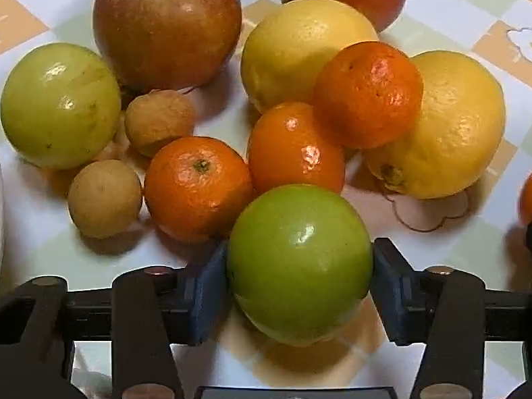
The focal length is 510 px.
Question: Looking from the camera, should the label 'the yellow-green fruit at [60, 104] is on the right of the green fruit at [300, 263]' be rejected?
Answer: yes

Question: Ranked by vertical place in the image, with rank 1 nearest the top edge, which of the green fruit at [300, 263] or the yellow-green fruit at [60, 104] has the higher-numbered rank?
Answer: the green fruit

Question: To slide the yellow-green fruit at [60, 104] away from the centre of the photo, which side of it should you push on, right or left?
Answer: right

Question: To crop the green fruit at [300, 263] out of the photo while keeping the yellow-green fruit at [60, 104], which edge should you trim from: bottom or top?
Answer: bottom

